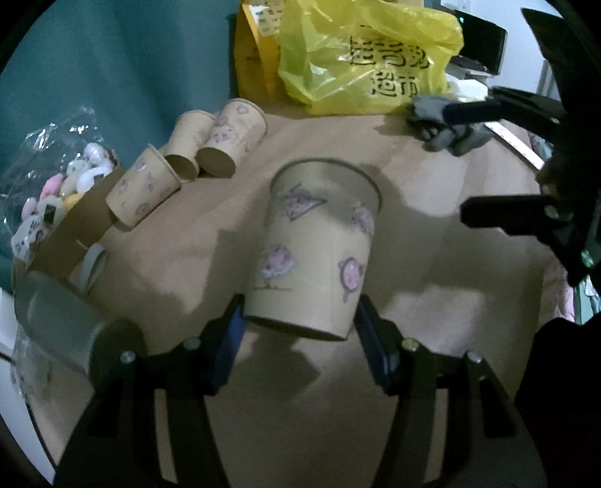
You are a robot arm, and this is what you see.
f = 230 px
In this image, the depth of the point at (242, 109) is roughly 0.235 meters.
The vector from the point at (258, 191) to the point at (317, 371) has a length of 0.186 meters.
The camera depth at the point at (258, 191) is 0.243 meters.
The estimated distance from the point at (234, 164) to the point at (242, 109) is 0.073 meters.
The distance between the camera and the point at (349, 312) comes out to 0.096 meters.
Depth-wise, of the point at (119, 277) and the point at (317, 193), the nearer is the point at (317, 193).
